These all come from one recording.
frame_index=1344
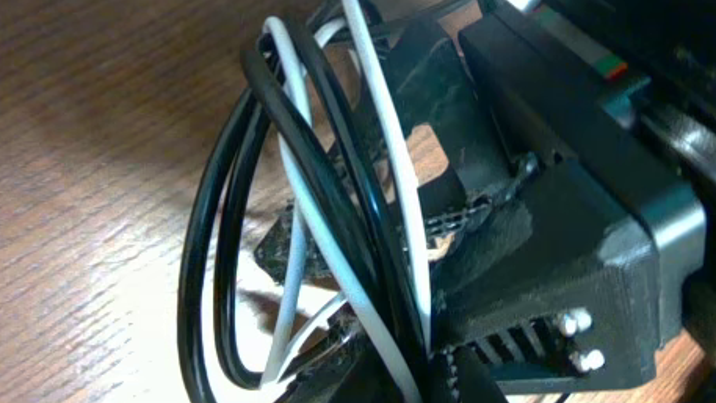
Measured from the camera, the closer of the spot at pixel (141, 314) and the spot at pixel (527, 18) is the spot at pixel (527, 18).
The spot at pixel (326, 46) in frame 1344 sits 17.7 cm from the camera.
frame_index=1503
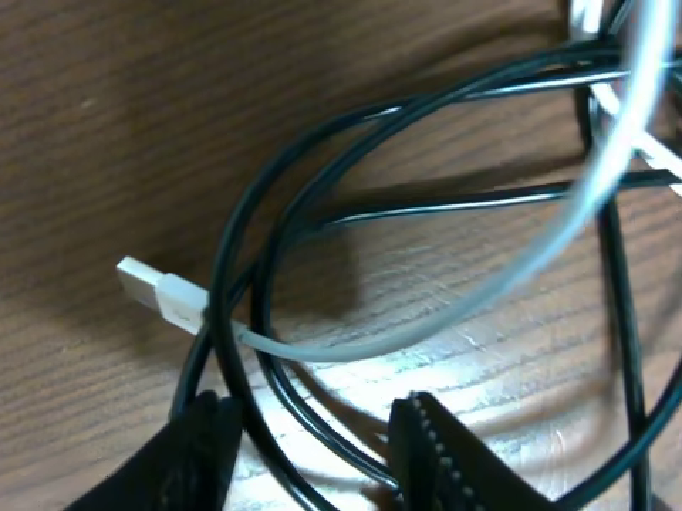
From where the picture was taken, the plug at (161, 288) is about 11.3 cm away.
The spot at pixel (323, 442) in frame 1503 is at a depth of 12.6 cm.
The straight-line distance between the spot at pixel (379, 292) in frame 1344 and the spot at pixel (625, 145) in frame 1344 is 4.8 cm.
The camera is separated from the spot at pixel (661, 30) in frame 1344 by 8.9 cm.
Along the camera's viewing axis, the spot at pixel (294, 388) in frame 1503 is 12.5 cm out.
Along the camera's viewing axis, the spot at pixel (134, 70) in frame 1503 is 10.6 cm out.
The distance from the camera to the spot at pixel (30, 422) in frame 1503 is 11.9 cm.
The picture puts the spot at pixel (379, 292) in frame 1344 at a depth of 8.9 cm.
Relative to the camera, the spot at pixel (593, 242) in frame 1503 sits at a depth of 12.6 cm.
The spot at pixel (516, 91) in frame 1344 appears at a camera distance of 9.4 cm.
